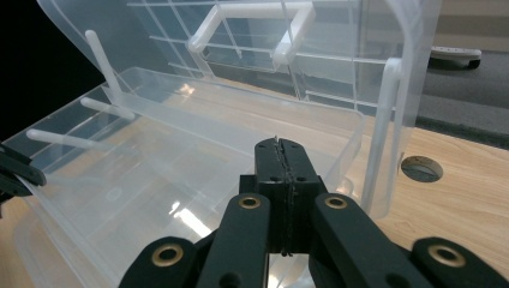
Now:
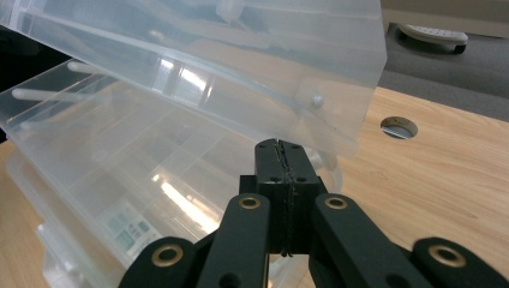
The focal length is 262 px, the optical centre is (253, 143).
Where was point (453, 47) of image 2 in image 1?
[466, 62]
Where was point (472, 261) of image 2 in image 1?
on the gripper
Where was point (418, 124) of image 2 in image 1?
[443, 164]
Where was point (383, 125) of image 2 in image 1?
[404, 165]
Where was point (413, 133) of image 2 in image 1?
[438, 175]
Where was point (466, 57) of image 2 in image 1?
[482, 71]
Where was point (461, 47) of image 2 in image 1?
[475, 62]
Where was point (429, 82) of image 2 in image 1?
[444, 99]
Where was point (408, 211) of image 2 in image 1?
hidden
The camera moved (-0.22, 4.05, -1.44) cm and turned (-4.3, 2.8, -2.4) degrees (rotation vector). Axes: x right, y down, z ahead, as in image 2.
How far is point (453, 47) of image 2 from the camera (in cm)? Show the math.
In image 1: (466, 62)
Lens distortion: small
With the camera's turn undone = (466, 62) rotated by (4.3, -2.8, 2.4) degrees = (454, 52)
Disparity in y = 52 − 47 = 5 px, too small to triangulate
Depth by eye ≈ 156.4 cm
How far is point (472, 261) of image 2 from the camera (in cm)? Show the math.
In image 1: it moves with the camera, so can't triangulate
Depth by eye ≈ 5.5 cm
